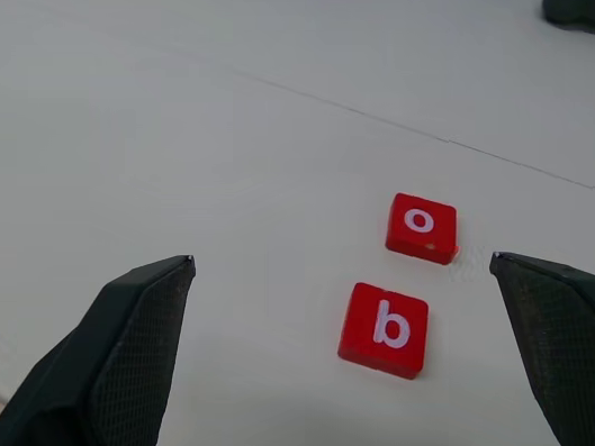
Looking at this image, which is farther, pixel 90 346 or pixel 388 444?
pixel 388 444

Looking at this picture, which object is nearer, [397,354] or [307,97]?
[397,354]

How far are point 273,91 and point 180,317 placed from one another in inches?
8.60

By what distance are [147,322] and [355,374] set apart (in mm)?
109

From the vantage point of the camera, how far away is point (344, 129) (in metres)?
0.268

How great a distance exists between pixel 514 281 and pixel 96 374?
82mm

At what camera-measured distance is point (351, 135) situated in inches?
10.47

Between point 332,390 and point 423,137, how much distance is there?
0.175 meters

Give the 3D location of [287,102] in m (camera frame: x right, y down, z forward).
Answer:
(-0.006, -0.076, 0.280)

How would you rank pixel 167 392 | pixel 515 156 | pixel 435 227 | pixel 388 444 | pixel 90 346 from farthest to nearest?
pixel 515 156, pixel 435 227, pixel 388 444, pixel 167 392, pixel 90 346

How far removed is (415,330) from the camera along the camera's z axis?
0.167m

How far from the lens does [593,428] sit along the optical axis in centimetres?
6.9

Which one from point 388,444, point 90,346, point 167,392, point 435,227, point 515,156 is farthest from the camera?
point 515,156

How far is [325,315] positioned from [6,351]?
117mm

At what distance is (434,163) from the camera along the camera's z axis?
25.8cm

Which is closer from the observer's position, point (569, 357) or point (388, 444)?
point (569, 357)

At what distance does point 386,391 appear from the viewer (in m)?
0.161

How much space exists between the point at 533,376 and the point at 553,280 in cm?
2.1

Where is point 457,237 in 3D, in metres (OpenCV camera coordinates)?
(0.081, 0.007, 0.223)

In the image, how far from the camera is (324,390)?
158 mm

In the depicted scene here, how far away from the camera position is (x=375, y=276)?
19.9cm

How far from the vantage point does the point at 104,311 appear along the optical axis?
0.070 m

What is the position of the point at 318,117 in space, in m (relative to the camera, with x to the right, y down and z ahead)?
(0.013, -0.065, 0.274)
